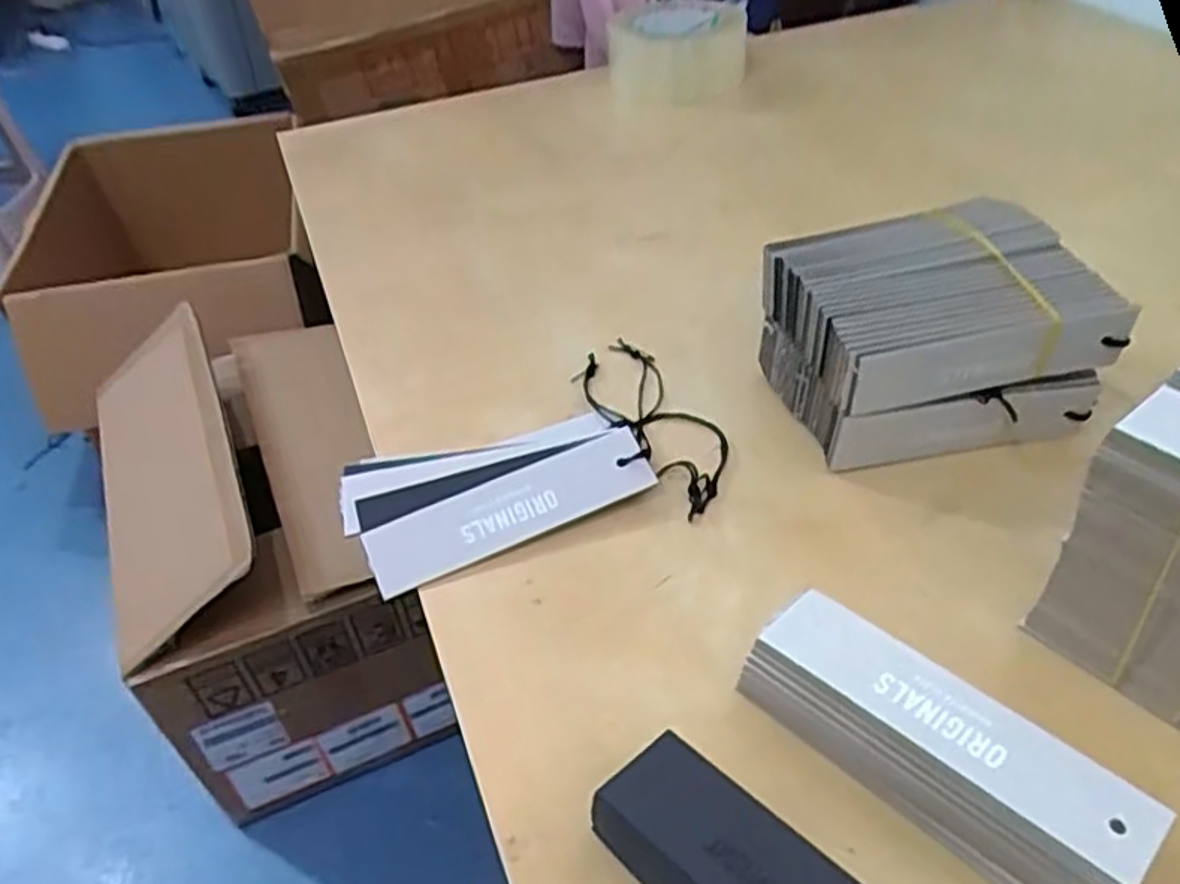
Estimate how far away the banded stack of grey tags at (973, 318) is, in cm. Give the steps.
Edges: (760, 366), (1137, 306)
True size ≈ 17.9 cm
Size in the image = √((1137 - 760)² + (366 - 306)²) = 382 px
Focal length ≈ 880 px
Depth = focal length · true size / size in the image = 880 · 17.9 / 382 = 41.2 cm
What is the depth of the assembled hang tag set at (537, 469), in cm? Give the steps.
Edges: (375, 582), (716, 423)
True size ≈ 17.7 cm
Size in the image = √((716 - 375)² + (582 - 423)²) = 376 px
Depth = focal length · true size / size in the image = 880 · 17.7 / 376 = 41.4 cm
